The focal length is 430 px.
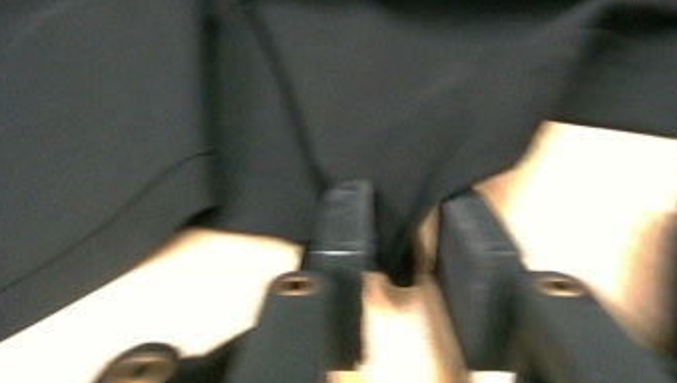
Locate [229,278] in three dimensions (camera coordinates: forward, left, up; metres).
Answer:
(0.115, 0.028, -0.023)

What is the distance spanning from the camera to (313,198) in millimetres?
120

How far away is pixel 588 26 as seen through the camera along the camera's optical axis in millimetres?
125

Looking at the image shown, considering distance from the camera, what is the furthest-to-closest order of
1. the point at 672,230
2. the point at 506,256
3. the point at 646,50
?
the point at 646,50 → the point at 672,230 → the point at 506,256

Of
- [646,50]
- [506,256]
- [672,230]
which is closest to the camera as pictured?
[506,256]

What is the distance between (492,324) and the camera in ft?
0.24

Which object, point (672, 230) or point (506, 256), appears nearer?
point (506, 256)

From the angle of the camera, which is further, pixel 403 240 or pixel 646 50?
pixel 646 50

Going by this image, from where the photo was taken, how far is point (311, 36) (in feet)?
0.49

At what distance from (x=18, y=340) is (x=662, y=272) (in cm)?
15.8

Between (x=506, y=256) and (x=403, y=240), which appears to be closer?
(x=506, y=256)

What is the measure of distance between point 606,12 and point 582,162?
4.8cm

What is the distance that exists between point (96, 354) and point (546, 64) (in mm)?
147

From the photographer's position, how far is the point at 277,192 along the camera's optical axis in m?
0.12

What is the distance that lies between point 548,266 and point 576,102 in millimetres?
57

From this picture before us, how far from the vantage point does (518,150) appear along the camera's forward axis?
11.0 cm

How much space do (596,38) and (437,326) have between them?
98 millimetres

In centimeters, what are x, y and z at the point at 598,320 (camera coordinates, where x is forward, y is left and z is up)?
(5.7, -3.6, -1.8)

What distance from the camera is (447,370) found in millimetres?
109

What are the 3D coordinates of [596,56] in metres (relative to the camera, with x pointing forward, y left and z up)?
(0.127, -0.079, 0.041)

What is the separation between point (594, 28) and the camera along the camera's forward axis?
0.12 m

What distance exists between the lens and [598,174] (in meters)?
0.12

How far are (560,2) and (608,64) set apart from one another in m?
0.03
